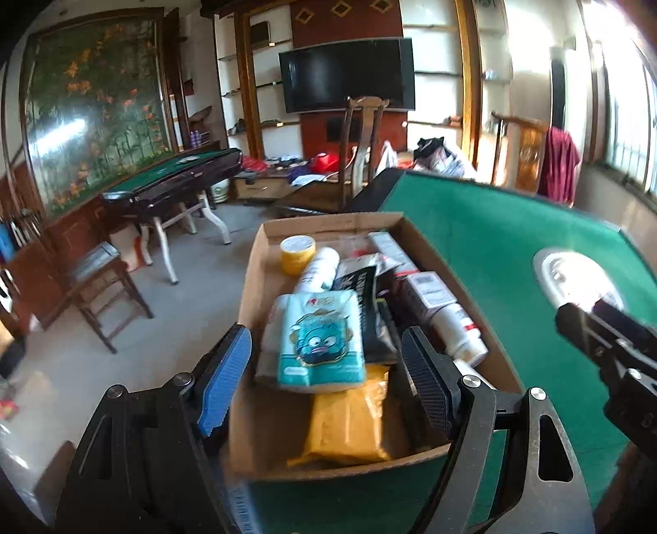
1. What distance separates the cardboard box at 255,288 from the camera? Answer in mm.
252 mm
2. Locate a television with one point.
347,74
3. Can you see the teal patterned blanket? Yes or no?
no
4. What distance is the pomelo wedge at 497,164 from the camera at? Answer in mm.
not in frame
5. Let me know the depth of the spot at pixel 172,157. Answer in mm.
2486 mm
